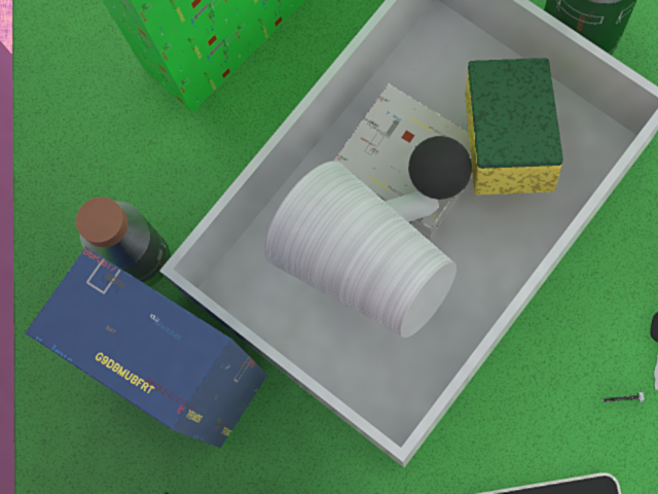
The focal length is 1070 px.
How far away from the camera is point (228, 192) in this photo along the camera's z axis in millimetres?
714

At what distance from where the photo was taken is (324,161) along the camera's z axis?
2.593ft

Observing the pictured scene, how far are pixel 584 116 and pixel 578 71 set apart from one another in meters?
0.04

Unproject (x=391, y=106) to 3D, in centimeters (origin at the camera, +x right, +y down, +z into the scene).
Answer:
(4.5, -10.1, 76.6)

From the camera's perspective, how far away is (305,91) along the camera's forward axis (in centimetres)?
80.9

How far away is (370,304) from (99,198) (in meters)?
0.19

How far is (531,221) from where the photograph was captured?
0.77 meters

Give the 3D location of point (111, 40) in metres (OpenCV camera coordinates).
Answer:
(-0.167, -0.159, 0.831)

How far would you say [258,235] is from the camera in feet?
2.56

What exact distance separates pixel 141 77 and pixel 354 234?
0.26m

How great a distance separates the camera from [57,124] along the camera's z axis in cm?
81.7

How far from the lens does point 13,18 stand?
843 millimetres

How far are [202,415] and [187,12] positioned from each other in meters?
0.26

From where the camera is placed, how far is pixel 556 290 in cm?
75.6

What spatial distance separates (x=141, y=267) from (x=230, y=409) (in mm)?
115

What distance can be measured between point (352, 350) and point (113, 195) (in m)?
0.21

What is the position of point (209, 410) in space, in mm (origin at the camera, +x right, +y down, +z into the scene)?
(-73, 99, 653)

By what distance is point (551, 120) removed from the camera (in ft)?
2.34
